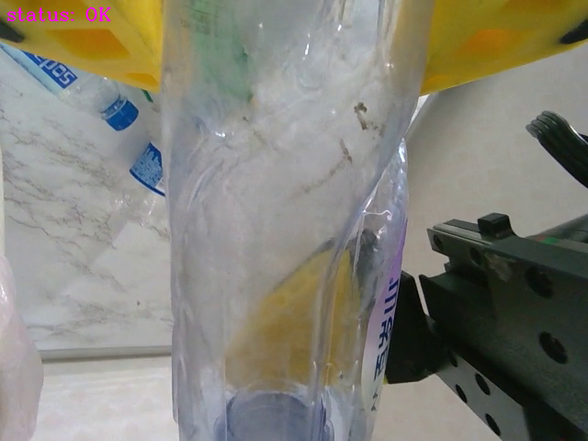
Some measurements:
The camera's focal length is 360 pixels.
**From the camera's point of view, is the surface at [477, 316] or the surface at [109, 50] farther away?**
the surface at [477, 316]

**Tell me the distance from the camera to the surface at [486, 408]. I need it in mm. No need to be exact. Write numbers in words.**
one hundred eleven millimetres

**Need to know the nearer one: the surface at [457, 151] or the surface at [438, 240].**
the surface at [438, 240]

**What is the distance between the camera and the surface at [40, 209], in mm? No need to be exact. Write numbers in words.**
four hundred nine millimetres

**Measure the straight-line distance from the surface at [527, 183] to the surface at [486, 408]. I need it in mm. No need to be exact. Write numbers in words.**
five hundred forty-seven millimetres

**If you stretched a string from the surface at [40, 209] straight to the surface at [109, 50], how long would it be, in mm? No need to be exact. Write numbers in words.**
four hundred twenty-four millimetres

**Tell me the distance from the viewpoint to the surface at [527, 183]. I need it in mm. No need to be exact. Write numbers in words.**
five hundred fifty-four millimetres

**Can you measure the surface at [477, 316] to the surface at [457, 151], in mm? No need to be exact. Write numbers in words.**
six hundred eight millimetres

